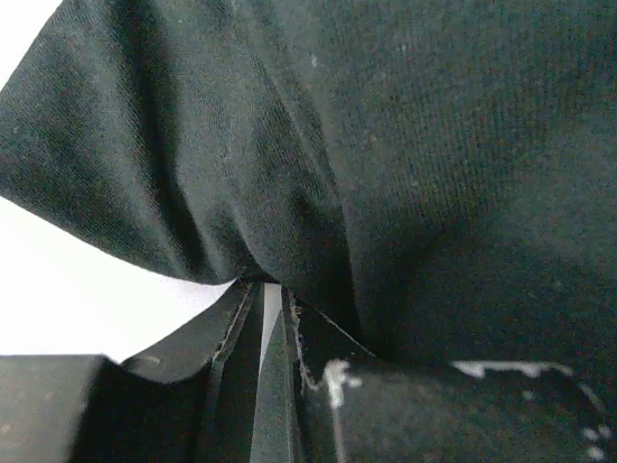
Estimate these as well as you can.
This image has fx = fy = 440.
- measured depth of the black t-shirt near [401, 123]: 8.4 cm
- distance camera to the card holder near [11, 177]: not in frame
